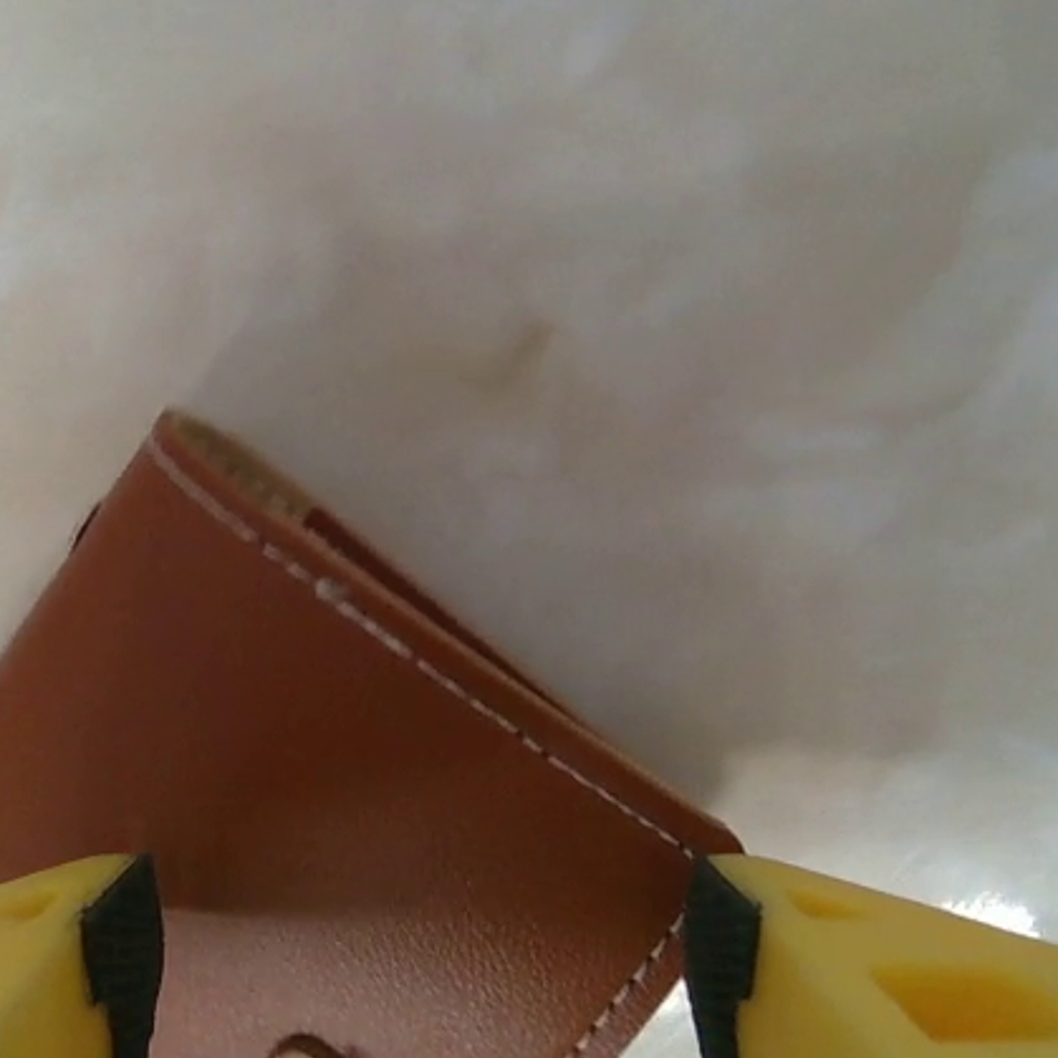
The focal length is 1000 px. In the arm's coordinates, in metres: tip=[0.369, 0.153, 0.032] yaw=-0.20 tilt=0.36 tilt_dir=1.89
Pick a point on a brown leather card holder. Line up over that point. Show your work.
Brown leather card holder: pixel (342, 720)
Where the gripper would land: (437, 863)
Error right in the picture ≈ -0.010 m
Error up in the picture ≈ 0.014 m
Picture right, in the arm's axes = (cos(yaw), sin(yaw)) = (cos(-0.20), sin(-0.20)) = (0.980, -0.199)
Picture up, in the arm's axes = (-sin(yaw), cos(yaw)) = (0.199, 0.980)
Move = error right × picture right + error up × picture up = -0.010 × (0.980, -0.199) + 0.014 × (0.199, 0.980) = (-0.007, 0.016) m
Goal = tip + move = (0.369, 0.153) + (-0.007, 0.016) = (0.362, 0.169) m
Length of the move = √((-0.007)² + 0.016²) = 0.017 m
Lined up before moving (within 0.02 m)? 0.017 < 0.02, so yes
